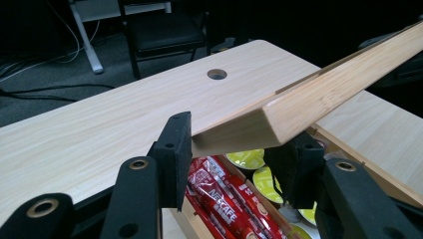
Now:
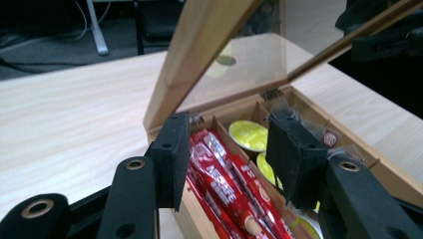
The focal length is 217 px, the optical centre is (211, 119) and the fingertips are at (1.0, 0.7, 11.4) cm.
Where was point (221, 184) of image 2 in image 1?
[223, 206]
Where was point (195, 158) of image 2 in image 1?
[197, 184]
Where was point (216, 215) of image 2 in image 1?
[221, 233]
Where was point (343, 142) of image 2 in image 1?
[331, 149]
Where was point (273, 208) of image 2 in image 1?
[271, 221]
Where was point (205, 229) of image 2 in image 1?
out of view
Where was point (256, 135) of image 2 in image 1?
[251, 154]
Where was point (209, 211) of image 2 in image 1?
[214, 231]
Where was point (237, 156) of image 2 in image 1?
[235, 176]
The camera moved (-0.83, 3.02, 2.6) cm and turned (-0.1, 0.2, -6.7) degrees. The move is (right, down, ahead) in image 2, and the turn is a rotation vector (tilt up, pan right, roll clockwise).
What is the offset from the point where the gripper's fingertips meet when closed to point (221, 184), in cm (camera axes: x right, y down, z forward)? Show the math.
Same point in image 1: (223, 206)
Lens distortion: small
With the camera's turn undone = (223, 206) rotated by (0.1, -0.2, 6.7) degrees = (212, 206)
Parallax in y = 206 - 184 = 22 px
Pixels from centre = 206 - 119 = 87 px
Depth = (focal length * move down - pixels from centre * move ahead) / parallax = (217 * 3.02 - 87 * 2.6) / 22 = (655.34 - 226.2) / 22 = 429.14 / 22 = 19.5 cm
Right of the camera = (x - centre x) * depth / focal length = (221 - 211) * 19.5 / 217 = 0.9 cm
Down from the camera = (y - centre y) * depth / focal length = (184 - 119) * 19.5 / 217 = 5.8 cm
Offset = (right, down, depth) - fingertips = (0.9, 5.8, 19.5) - (1.0, 0.7, 11.4) = (-0.1, 5.1, 8.1) cm
Is that point where the fingertips would close? no
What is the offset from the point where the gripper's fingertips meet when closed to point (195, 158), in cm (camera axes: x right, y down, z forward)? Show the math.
Same point in image 1: (197, 184)
Lens distortion: small
With the camera's turn undone = (197, 184) rotated by (0.1, -0.2, 6.7) degrees = (189, 181)
Parallax in y = 181 - 158 = 23 px
Pixels from centre = 181 - 119 = 62 px
Depth = (focal length * move down - pixels from centre * move ahead) / parallax = (217 * 3.02 - 62 * 2.6) / 23 = (655.34 - 161.2) / 23 = 494.14 / 23 = 21.5 cm
Right of the camera = (x - centre x) * depth / focal length = (195 - 211) * 21.5 / 217 = -1.6 cm
Down from the camera = (y - centre y) * depth / focal length = (158 - 119) * 21.5 / 217 = 3.9 cm
Offset = (right, down, depth) - fingertips = (-1.6, 3.9, 21.5) - (1.0, 0.7, 11.4) = (-2.6, 3.2, 10.1) cm
Is that point where the fingertips would close? no
